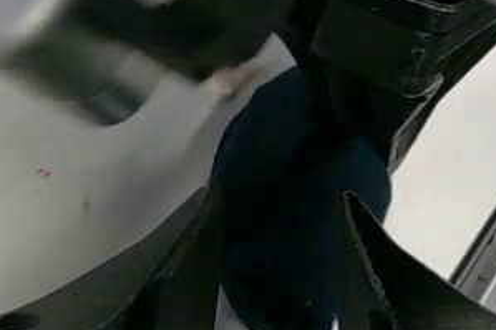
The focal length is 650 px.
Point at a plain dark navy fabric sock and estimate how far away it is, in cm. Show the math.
Position in the image: (284, 171)
Endpoints: (239, 317), (325, 130)
Size in pixels = √((325 - 239)² + (317 - 130)²) = 206 px
Physical size ≈ 5.8 cm
Depth = focal length × physical size / size in pixels = 650 × 5.8 / 206 = 18.3 cm
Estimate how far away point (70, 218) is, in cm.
17.6
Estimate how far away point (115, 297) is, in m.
0.085
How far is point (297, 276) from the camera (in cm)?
17.1
